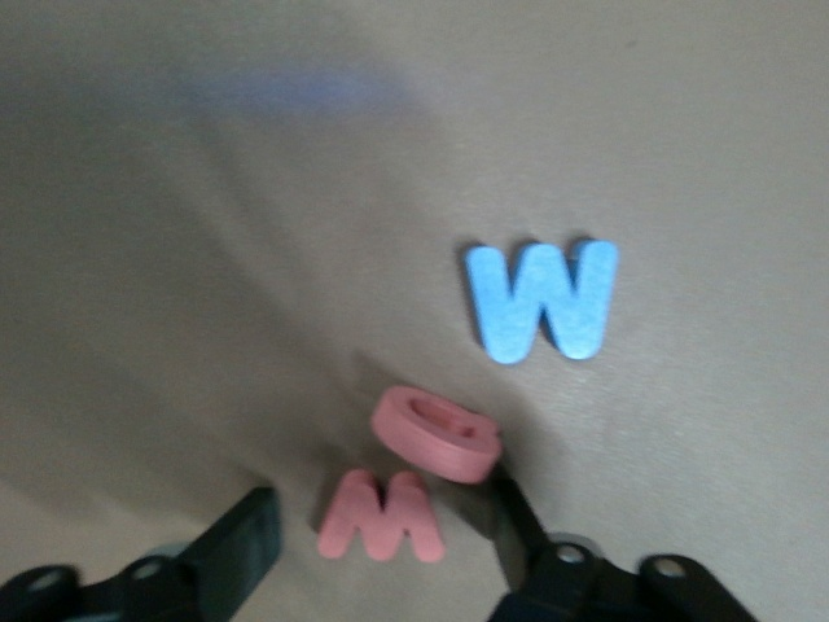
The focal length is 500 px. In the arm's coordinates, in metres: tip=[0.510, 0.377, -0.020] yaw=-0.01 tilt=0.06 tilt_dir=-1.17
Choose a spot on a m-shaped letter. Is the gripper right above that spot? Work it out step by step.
M-shaped letter: at (378, 515)
Spot straight below the gripper: (384, 495)
Gap right in the picture: about 0.000 m
Gap up in the picture: about 0.007 m (measured in the arm's xy plane; from this camera angle, the point appears below the landing spot)
Picture right, in the arm's axes = (cos(yaw), sin(yaw)) = (cos(-0.01), sin(-0.01)) = (1.000, -0.010)
Picture up, in the arm's axes = (-sin(yaw), cos(yaw)) = (0.010, 1.000)
Move = gap right * picture right + gap up * picture up = 0.000 * (1.000, -0.010) + 0.007 * (0.010, 1.000) = (0.000, 0.007) m
Goal = tip + move = (0.510, 0.377) + (0.000, 0.007) = (0.510, 0.384) m
Length of the move = sqrt(0.000^2 + 0.007^2) = 0.007 m
Lined up (within 0.02 m)? 0.007 < 0.02, so yes
